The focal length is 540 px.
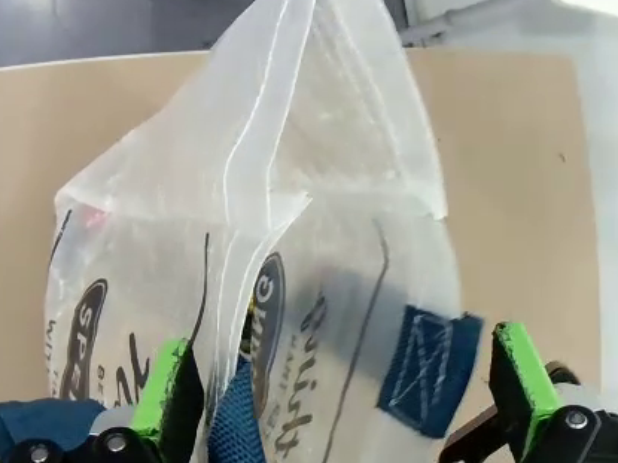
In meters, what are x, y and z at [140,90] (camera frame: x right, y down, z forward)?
(-0.127, -0.104, 0.382)

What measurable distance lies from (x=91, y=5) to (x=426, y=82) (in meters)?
1.006

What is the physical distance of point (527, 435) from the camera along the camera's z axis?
0.103 m

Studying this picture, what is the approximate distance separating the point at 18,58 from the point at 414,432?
125.5cm

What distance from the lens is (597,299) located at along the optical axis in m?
0.707

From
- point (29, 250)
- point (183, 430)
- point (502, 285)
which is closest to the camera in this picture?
point (183, 430)

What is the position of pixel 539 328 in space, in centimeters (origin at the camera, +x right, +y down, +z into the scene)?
(28.8, 12.6, 63.1)

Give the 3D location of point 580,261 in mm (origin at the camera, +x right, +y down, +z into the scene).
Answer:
(371, 45, 678)

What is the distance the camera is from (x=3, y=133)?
333 millimetres

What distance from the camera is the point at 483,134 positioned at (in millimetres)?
566

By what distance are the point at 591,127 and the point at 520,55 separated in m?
0.713

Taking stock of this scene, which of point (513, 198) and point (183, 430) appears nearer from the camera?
point (183, 430)

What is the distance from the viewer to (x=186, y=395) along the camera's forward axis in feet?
0.429

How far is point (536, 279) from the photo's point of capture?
0.623 meters

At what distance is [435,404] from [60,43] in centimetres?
126.7

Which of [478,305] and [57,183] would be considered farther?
[478,305]

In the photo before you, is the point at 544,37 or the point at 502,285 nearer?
the point at 502,285

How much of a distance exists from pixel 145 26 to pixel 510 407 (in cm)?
134.0

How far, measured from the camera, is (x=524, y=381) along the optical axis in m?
0.113

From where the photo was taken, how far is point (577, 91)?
2.186ft

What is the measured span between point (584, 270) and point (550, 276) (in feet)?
0.289

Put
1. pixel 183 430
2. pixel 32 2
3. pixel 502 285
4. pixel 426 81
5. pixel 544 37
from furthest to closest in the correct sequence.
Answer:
pixel 544 37, pixel 32 2, pixel 502 285, pixel 426 81, pixel 183 430

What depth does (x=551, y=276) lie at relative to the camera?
25.27 inches
